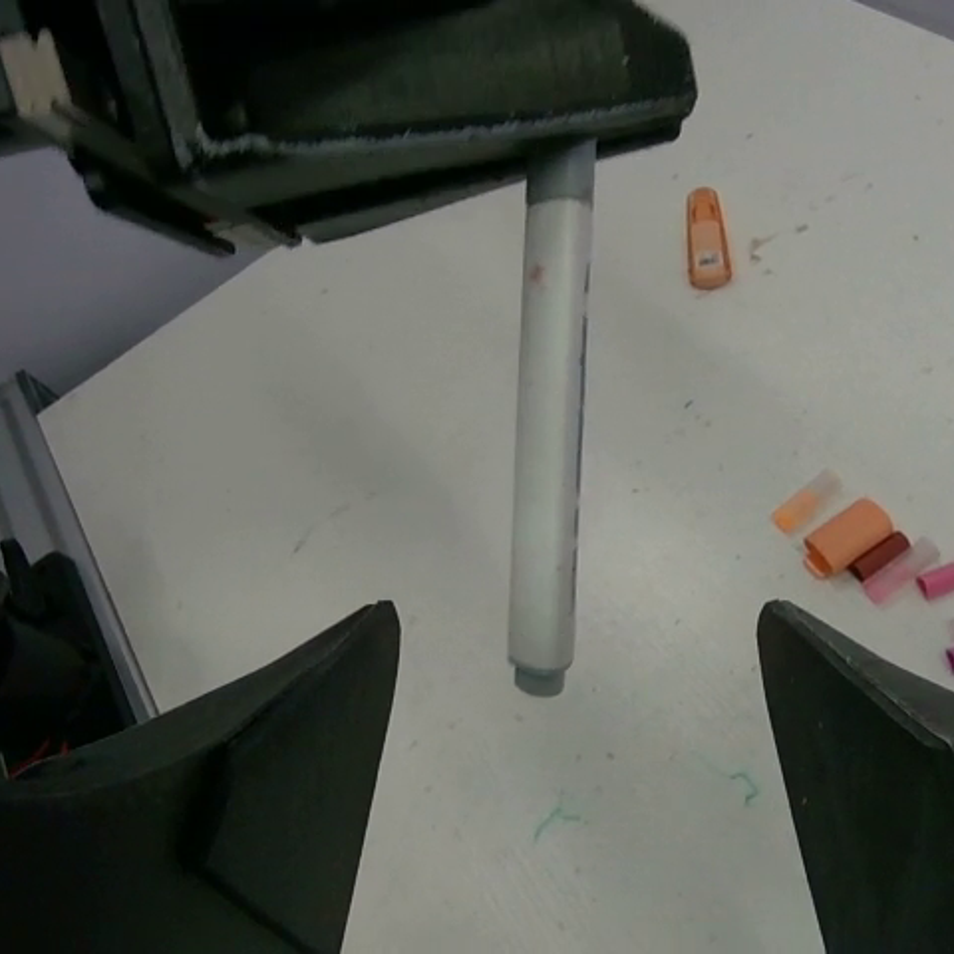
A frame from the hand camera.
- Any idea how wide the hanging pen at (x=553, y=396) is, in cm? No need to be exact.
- Maybe 1cm.
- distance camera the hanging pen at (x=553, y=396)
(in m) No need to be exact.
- Looks like 0.14m.
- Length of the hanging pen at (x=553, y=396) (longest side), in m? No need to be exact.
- 0.09m end to end.
